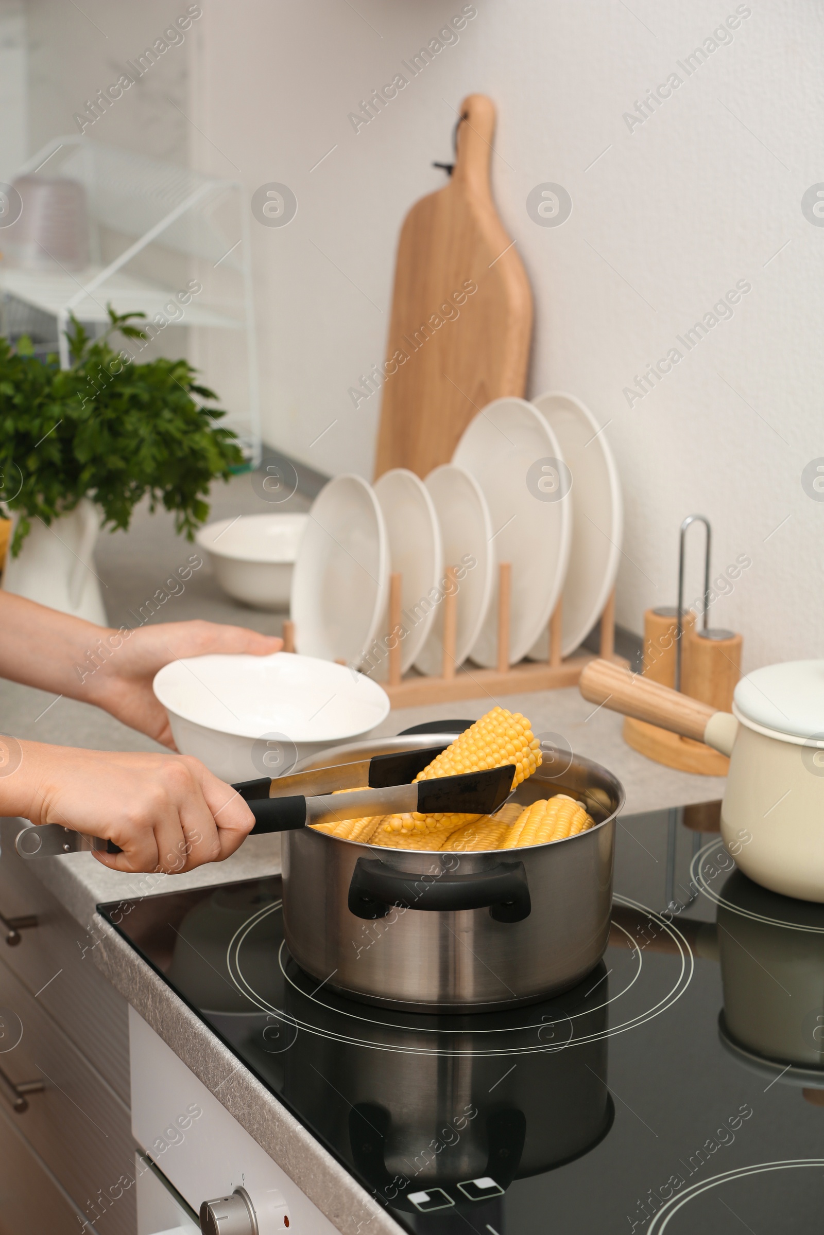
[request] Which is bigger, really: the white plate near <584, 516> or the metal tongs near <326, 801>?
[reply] the metal tongs
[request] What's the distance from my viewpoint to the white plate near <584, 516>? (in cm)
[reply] 149.7 centimeters
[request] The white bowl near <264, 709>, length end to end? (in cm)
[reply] 14.7 centimeters
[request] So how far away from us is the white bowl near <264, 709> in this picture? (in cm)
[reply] 123.4 centimeters
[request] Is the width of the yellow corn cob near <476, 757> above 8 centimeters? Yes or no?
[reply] no
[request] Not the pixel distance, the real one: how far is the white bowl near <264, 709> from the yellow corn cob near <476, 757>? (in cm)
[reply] 27.2 centimeters
